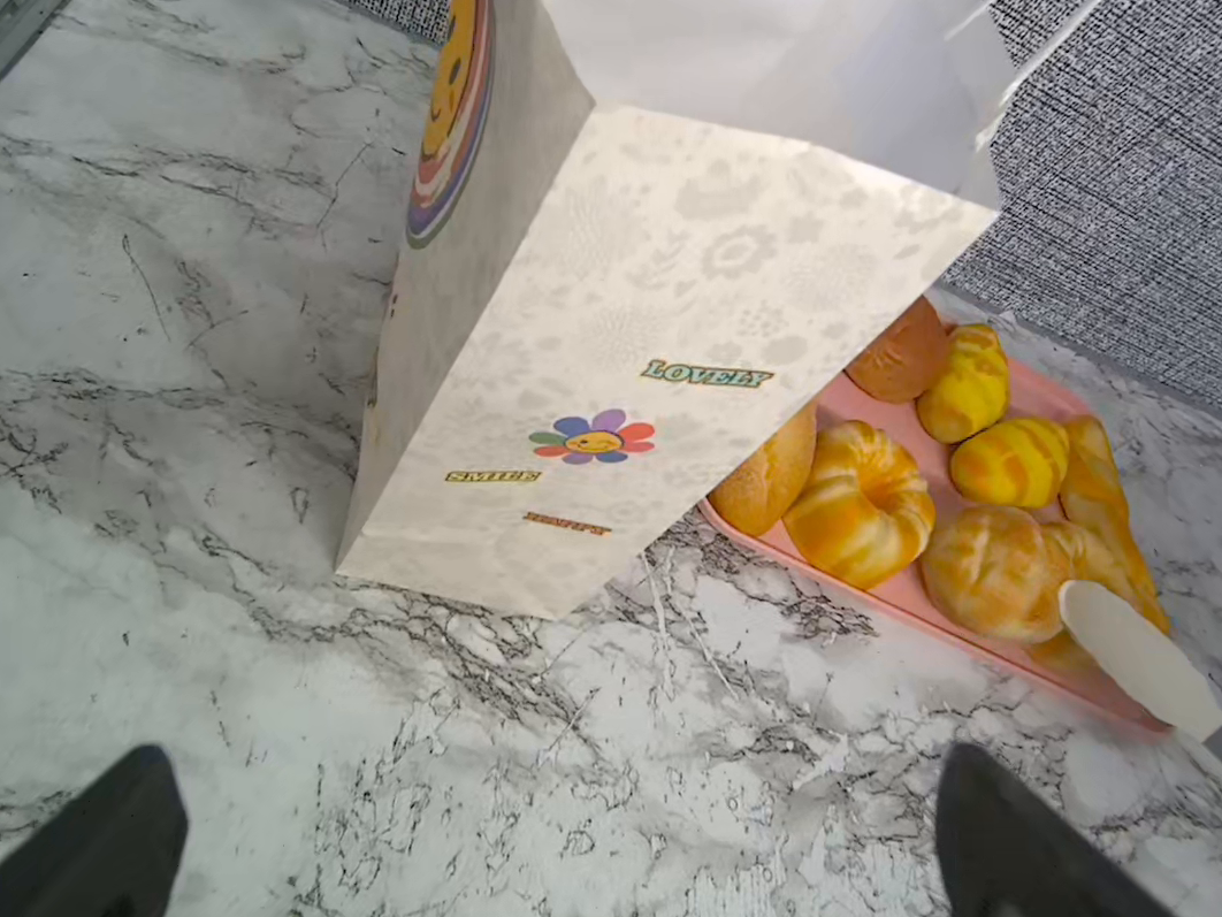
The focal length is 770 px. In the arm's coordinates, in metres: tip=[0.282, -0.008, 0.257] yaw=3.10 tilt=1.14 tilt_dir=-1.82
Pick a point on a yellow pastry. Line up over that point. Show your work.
Yellow pastry: at (858, 520)
Where the gripper would land: (264, 898)
Gap right in the picture ≈ 0.288 m
Gap up in the picture ≈ 0.170 m
Picture right, in the arm's axes = (cos(yaw), sin(yaw)) = (cos(3.10), sin(3.10)) = (-0.999, 0.042)
Picture up, in the arm's axes = (-sin(yaw), cos(yaw)) = (-0.042, -0.999)
Move = gap right × picture right + gap up × picture up = 0.288 × (-0.999, 0.042) + 0.170 × (-0.042, -0.999) = (-0.295, -0.158) m
Target = tip + move = (0.282, -0.008) + (-0.295, -0.158) = (-0.013, -0.166) m
Length of the move = √((-0.295)² + (-0.158)²) = 0.335 m
Lined up already (within 0.02 m)? 0.335 ≥ 0.02, so no
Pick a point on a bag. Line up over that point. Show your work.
Bag: at (713, 257)
Where the gripper would land: (264, 898)
Gap right in the picture ≈ 0.049 m
Gap up in the picture ≈ 0.110 m
Picture right, in the arm's axes = (cos(yaw), sin(yaw)) = (cos(3.10), sin(3.10)) = (-0.999, 0.042)
Picture up, in the arm's axes = (-sin(yaw), cos(yaw)) = (-0.042, -0.999)
Move = gap right × picture right + gap up × picture up = 0.049 × (-0.999, 0.042) + 0.110 × (-0.042, -0.999) = (-0.054, -0.108) m
Target = tip + move = (0.282, -0.008) + (-0.054, -0.108) = (0.228, -0.116) m
Length of the move = √((-0.054)² + (-0.108)²) = 0.121 m
Lined up already (within 0.02 m)? 0.121 ≥ 0.02, so no
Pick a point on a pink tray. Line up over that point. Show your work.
Pink tray: at (875, 602)
Where the gripper would land: (264, 898)
Gap right in the picture ≈ 0.324 m
Gap up in the picture ≈ 0.143 m
Picture right, in the arm's axes = (cos(yaw), sin(yaw)) = (cos(3.10), sin(3.10)) = (-0.999, 0.042)
Picture up, in the arm's axes = (-sin(yaw), cos(yaw)) = (-0.042, -0.999)
Move = gap right × picture right + gap up × picture up = 0.324 × (-0.999, 0.042) + 0.143 × (-0.042, -0.999) = (-0.330, -0.129) m
Target = tip + move = (0.282, -0.008) + (-0.330, -0.129) = (-0.048, -0.137) m
Length of the move = √((-0.330)² + (-0.129)²) = 0.354 m
Lined up already (within 0.02 m)? 0.354 ≥ 0.02, so no
